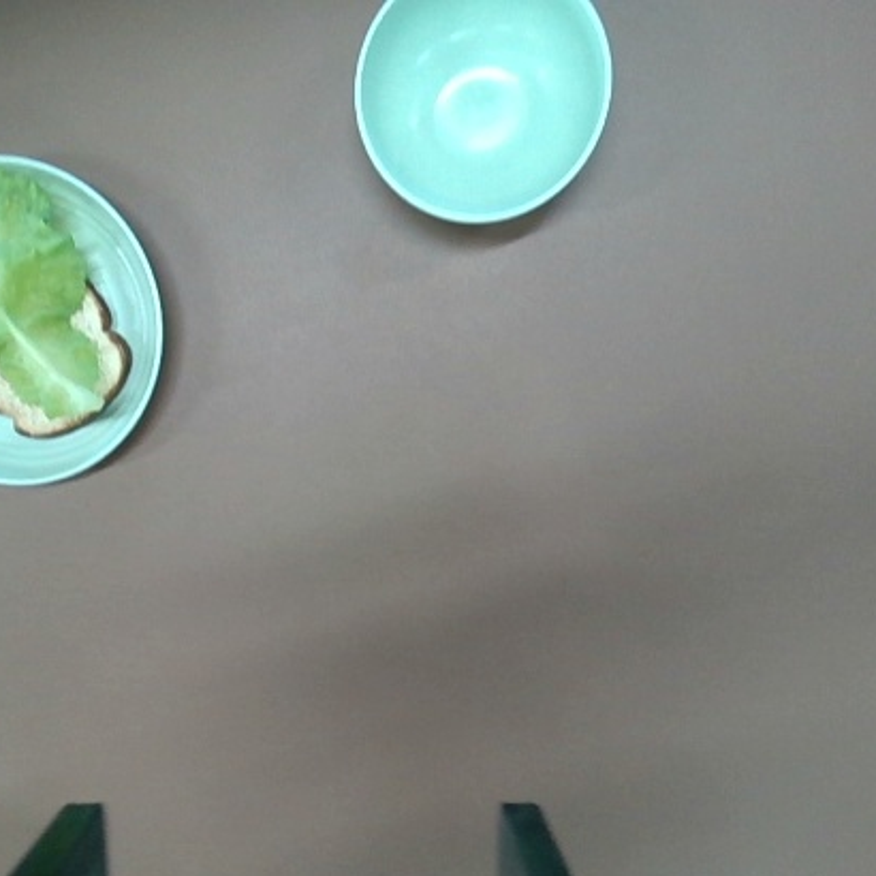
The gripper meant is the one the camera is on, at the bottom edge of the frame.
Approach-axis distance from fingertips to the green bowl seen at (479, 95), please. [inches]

13

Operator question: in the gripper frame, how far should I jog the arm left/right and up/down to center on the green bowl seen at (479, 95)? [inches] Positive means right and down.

+3, -11

